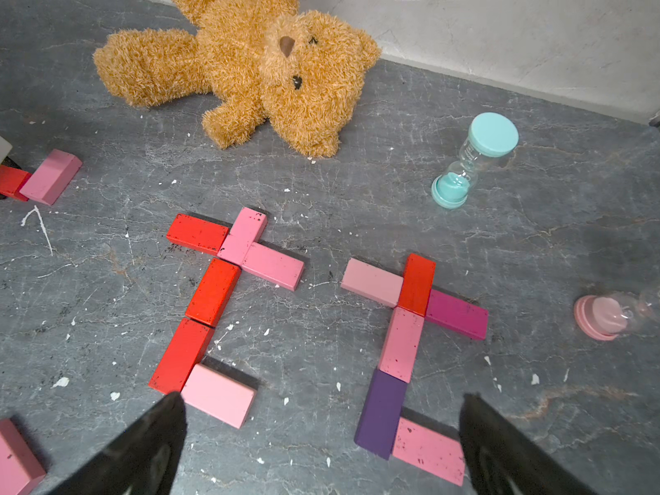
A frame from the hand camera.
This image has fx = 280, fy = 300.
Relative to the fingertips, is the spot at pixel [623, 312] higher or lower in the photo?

higher

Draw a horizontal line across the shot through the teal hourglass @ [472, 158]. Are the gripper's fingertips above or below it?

below

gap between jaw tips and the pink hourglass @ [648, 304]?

12.3 inches

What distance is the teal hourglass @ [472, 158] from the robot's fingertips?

10.5 inches

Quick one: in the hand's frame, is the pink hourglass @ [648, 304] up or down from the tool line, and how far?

2.3 inches down

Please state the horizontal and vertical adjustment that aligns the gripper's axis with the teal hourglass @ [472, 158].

5.6 inches to the right and 1.6 inches up

